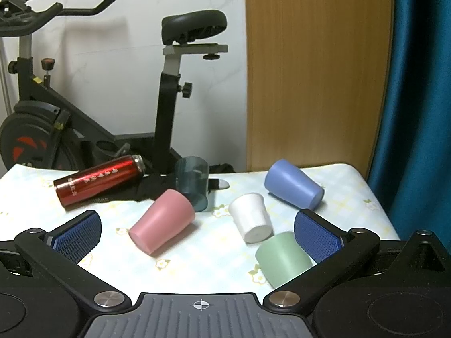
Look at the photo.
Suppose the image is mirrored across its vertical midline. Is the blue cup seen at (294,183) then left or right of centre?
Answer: left
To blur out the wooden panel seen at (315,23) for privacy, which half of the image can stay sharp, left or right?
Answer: left
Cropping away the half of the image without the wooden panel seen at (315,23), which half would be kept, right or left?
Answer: right
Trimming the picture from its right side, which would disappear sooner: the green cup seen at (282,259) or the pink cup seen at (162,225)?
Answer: the green cup
